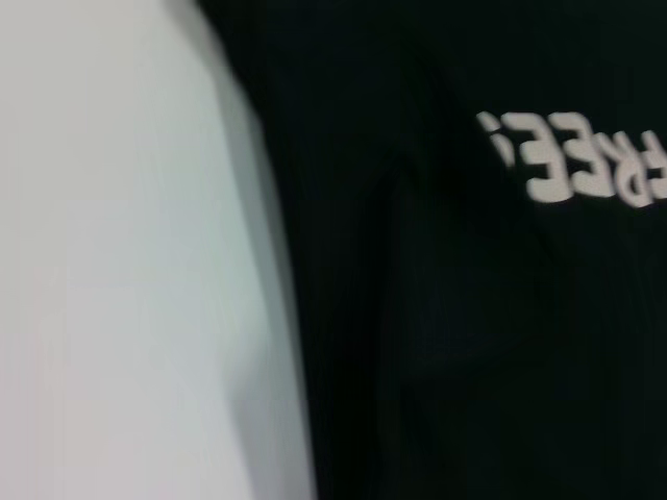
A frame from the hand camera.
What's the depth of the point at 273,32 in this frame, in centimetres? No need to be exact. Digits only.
27
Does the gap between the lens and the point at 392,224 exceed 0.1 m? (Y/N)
Y
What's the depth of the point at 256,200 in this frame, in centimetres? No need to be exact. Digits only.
24
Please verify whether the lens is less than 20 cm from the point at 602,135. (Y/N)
N
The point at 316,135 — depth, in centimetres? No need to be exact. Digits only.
26
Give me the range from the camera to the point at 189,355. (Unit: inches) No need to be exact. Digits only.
8
